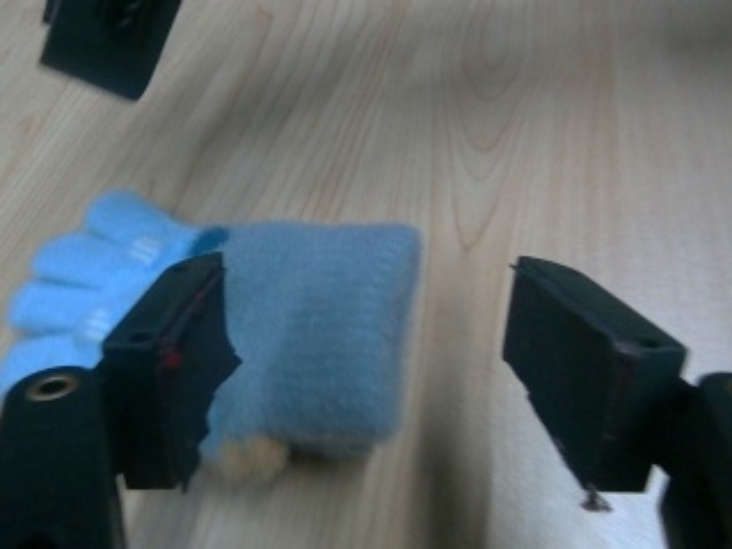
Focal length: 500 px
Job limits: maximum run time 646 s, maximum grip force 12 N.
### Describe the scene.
A soft blue knitted item with light blue glove fingers lies on a pale surface with wood grain. Dark gripper jaws reach in from both sides, and the image is slightly blurry.

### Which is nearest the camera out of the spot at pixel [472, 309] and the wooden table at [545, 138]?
In the comparison between the spot at pixel [472, 309] and the wooden table at [545, 138], the closer to the camera is the spot at pixel [472, 309].

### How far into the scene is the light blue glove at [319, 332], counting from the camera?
The light blue glove at [319, 332] sits 4.9 inches from the camera.

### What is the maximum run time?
The maximum run time is 646 s.

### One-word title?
Knitwear

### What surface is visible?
It is a pale, light brown surface with a wood-grain pattern.

